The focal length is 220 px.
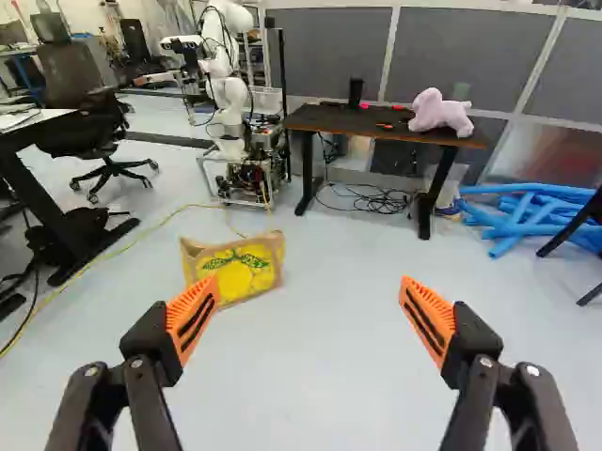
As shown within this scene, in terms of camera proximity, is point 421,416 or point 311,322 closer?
point 421,416

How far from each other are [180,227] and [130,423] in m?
1.08

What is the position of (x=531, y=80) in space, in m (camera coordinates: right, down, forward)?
(1.261, -0.885, 1.239)

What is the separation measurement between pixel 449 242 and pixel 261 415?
1367mm

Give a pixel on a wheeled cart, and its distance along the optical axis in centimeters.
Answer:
(247,178), 159.7 centimeters

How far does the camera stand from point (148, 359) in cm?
10.5

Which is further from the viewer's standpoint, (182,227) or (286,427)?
(182,227)

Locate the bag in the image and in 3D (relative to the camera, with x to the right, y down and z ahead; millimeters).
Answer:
(240, 269), at (-331, 161, 1063)

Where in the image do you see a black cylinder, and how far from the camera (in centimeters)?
(356,92), 143.2 centimeters

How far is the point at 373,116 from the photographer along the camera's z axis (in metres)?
1.35

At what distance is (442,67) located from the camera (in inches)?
53.08

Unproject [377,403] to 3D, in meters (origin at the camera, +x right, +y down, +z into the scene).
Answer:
(0.243, 0.612, 0.813)

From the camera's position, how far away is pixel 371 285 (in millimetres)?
1193

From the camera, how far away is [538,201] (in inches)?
60.04

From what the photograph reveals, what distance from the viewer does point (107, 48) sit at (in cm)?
489.8

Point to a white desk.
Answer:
(38, 131)

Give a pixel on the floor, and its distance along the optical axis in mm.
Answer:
(319,376), 877 mm

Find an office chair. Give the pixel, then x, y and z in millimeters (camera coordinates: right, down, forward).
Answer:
(80,94), at (-1569, -961, 1469)

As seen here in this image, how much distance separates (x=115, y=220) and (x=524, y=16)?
9.021 feet

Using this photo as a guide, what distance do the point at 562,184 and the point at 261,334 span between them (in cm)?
221.7

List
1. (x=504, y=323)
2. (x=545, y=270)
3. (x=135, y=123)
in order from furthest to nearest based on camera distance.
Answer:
(x=135, y=123) → (x=545, y=270) → (x=504, y=323)

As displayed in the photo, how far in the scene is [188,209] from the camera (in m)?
1.70

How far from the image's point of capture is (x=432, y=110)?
1.07 meters
